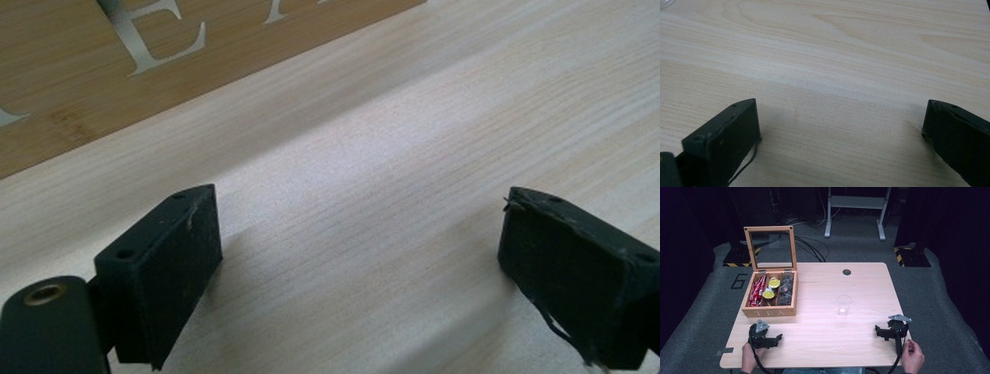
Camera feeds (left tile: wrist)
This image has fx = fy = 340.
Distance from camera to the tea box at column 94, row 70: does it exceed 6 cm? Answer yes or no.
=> Yes.
